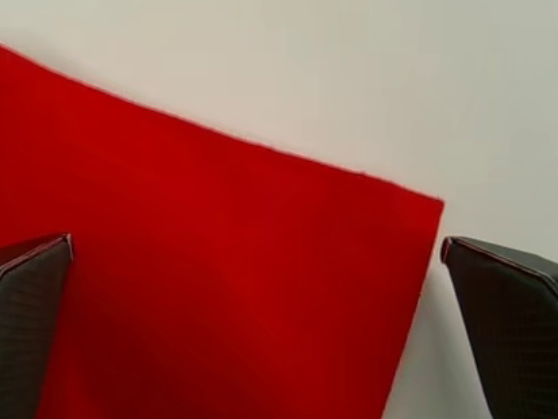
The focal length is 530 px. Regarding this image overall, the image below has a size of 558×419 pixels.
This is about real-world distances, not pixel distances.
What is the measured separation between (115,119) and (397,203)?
0.07 metres

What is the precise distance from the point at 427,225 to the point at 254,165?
38mm

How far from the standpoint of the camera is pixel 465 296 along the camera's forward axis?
9.7 centimetres

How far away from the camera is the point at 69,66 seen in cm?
11.8

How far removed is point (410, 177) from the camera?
10.8 centimetres

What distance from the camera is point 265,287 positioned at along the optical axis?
104mm

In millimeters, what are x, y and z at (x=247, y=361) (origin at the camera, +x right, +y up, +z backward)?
(-6, -28, -96)

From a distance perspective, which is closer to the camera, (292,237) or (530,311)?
(530,311)

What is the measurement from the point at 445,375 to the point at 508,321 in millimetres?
27

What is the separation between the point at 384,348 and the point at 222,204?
4.3 centimetres

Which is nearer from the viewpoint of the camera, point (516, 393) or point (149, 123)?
point (516, 393)

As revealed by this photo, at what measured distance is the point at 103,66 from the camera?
4.63 inches

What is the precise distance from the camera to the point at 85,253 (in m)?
0.10

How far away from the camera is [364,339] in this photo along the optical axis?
0.10 m

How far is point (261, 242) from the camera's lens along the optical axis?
4.27 inches

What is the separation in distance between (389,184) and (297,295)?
0.03m

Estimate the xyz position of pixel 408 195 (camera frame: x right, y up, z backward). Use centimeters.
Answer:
(2.7, 0.3, -11.4)

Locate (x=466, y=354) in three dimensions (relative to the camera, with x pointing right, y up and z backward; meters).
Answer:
(0.036, -0.028, -0.106)

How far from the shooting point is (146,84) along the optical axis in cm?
11.6
